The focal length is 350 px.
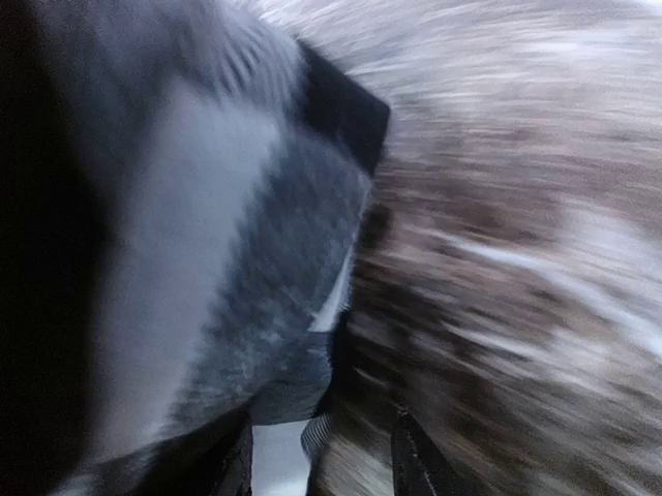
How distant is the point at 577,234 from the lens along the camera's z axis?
2.49 inches

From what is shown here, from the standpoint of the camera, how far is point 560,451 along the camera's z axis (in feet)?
0.198

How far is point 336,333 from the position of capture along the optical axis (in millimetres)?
118

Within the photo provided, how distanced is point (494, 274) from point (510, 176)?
0.024 meters

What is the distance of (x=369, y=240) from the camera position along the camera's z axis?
0.109 meters

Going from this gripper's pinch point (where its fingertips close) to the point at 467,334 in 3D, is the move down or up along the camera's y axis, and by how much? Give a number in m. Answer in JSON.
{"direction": "up", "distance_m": 0.030}

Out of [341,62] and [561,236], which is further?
[341,62]

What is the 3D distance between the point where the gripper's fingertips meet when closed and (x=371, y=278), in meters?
0.047

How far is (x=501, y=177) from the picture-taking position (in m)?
0.077

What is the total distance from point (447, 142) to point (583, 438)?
8.3cm

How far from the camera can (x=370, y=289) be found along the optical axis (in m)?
0.108

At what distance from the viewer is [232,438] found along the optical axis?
0.252ft

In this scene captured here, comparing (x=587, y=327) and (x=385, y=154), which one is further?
(x=385, y=154)

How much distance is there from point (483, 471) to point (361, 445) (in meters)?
0.044

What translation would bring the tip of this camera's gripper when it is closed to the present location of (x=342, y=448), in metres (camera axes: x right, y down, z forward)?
(0.007, 0.020, 0.019)

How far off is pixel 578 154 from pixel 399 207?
52 mm

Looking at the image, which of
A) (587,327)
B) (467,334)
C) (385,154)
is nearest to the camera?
(587,327)

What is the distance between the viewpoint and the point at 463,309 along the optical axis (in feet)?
0.276

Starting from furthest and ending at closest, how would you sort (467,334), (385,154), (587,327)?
(385,154) > (467,334) > (587,327)

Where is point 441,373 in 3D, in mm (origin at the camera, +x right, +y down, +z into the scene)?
(32, 34, 88)

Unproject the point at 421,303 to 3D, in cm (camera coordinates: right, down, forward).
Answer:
(2.7, 1.5, 9.4)

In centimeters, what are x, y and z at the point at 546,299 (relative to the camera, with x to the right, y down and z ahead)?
(5.0, 1.1, 6.8)

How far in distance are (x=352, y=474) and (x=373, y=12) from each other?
0.546ft

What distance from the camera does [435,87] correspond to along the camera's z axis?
91 mm

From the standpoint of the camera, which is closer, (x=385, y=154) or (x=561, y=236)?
(x=561, y=236)

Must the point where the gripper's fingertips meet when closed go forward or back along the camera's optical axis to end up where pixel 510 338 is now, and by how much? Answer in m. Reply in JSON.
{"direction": "back", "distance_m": 0.019}
